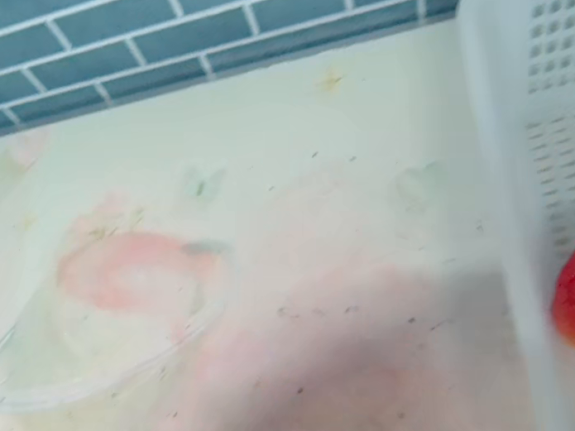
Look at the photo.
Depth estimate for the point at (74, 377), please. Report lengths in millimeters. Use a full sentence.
Measured from the camera, the point at (74, 377) is 470 mm away.
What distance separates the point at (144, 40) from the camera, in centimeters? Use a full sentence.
The point at (144, 40) has a depth from the camera of 59 cm.
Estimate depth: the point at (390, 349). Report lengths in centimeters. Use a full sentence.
The z-distance from the camera to the point at (390, 349) is 41 cm.
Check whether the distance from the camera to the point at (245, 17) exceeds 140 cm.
No.
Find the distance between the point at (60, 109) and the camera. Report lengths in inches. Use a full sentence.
The range from the camera to the point at (60, 109) is 26 in.
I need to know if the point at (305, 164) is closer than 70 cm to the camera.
Yes.
